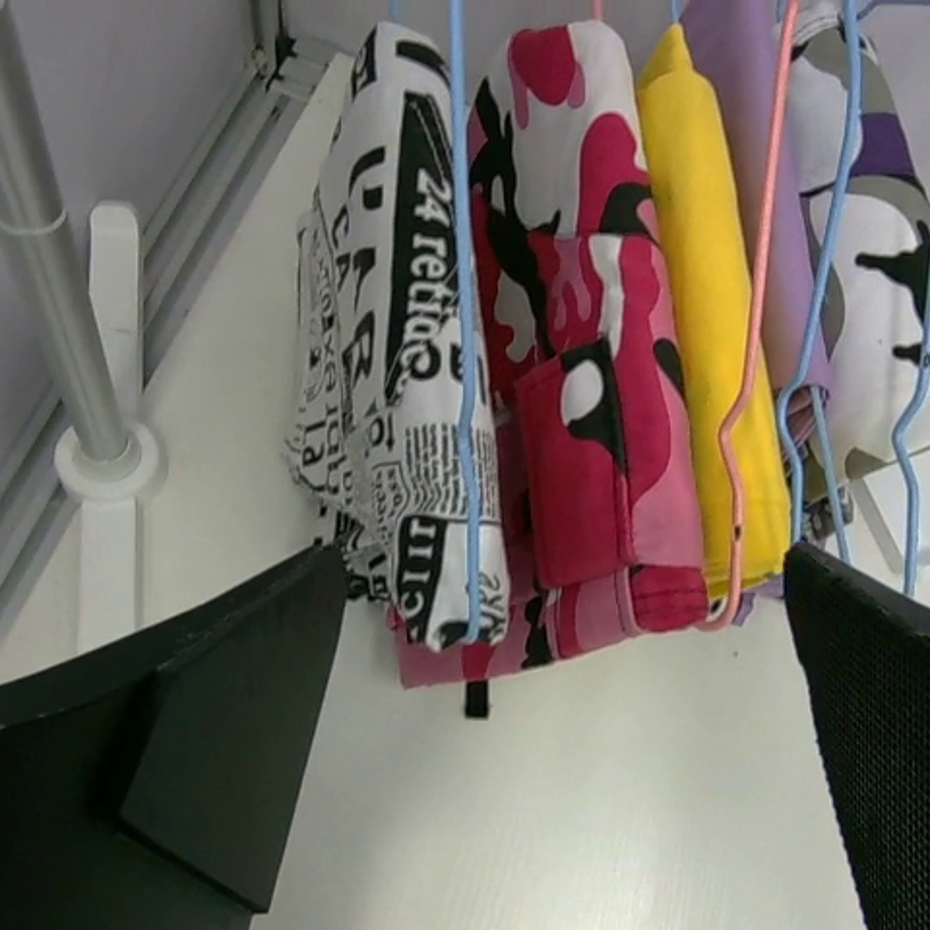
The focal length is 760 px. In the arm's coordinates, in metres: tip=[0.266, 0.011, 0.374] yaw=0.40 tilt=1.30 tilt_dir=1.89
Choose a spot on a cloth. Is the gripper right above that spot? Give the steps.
Cloth: pixel (372, 444)
Where the gripper would land: (398, 726)
Offset right in the image ≈ -0.036 m
Offset up in the image ≈ 0.084 m
Image right, in the arm's axes = (cos(yaw), sin(yaw)) = (cos(0.40), sin(0.40)) = (0.921, 0.389)
Image up, in the arm's axes = (-sin(yaw), cos(yaw)) = (-0.389, 0.921)
Move = offset right · image right + offset up · image up = -0.036 · (0.921, 0.389) + 0.084 · (-0.389, 0.921) = (-0.066, 0.063) m
Goal = tip + move = (0.266, 0.011) + (-0.066, 0.063) = (0.200, 0.074) m
Distance to move = √((-0.066)² + 0.063²) = 0.091 m
Lined up (within 0.02 m)? 0.091 ≥ 0.02, so no
